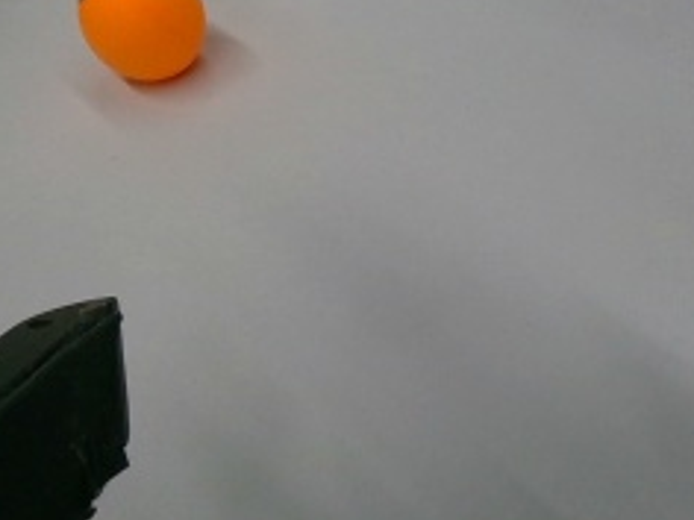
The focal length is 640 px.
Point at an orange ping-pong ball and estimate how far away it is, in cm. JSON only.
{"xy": [142, 7], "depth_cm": 19.8}
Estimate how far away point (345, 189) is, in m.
0.186
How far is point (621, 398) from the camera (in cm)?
14.0
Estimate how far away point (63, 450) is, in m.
0.061
